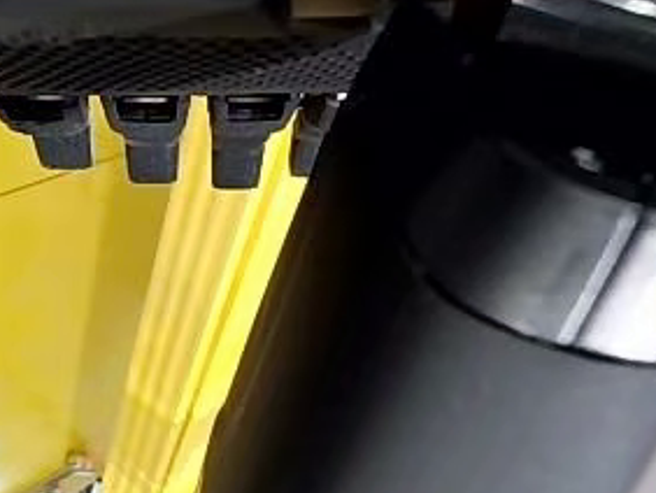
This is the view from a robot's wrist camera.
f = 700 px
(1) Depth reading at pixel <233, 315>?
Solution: approximately 37.7 cm
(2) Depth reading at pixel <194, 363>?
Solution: approximately 39.5 cm
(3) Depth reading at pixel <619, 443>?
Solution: approximately 6.6 cm
